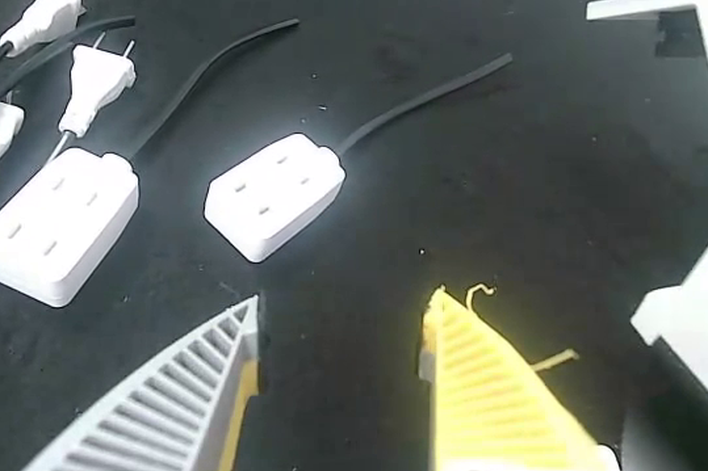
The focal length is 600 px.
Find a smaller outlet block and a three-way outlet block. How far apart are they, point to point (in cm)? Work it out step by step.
Smaller outlet block: pixel (273, 196), depth ≈ 21.2 cm
Three-way outlet block: pixel (55, 223), depth ≈ 18.6 cm
Offset across the image ≈ 6.6 cm
Depth offset = 21.2 - 18.6 = 2.6 cm
Distance = √(offset across the image² + depth offset²) = √(6.6² + 2.6²) = 7.1 cm
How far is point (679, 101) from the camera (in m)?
0.341
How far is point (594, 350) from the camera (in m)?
0.233
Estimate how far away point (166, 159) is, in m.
0.235
